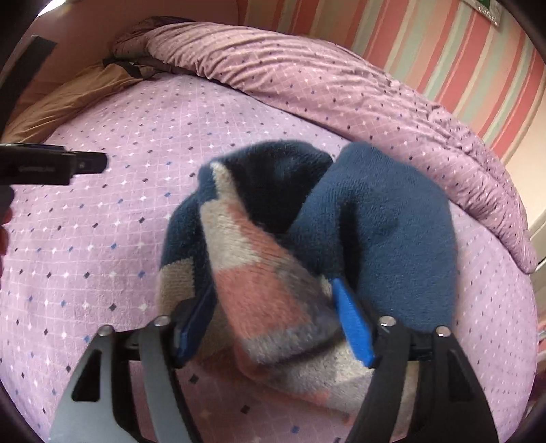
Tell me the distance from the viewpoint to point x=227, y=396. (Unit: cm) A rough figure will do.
Somewhere near 13 cm.
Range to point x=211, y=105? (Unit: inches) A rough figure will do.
It's roughly 16 in from the lens.
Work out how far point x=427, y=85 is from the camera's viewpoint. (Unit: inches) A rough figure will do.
32 in, roughly.
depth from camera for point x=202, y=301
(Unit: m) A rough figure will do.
Depth: 0.09 m.
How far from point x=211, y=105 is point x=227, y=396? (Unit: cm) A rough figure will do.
Around 51 cm.
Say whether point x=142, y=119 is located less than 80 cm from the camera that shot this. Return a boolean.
True
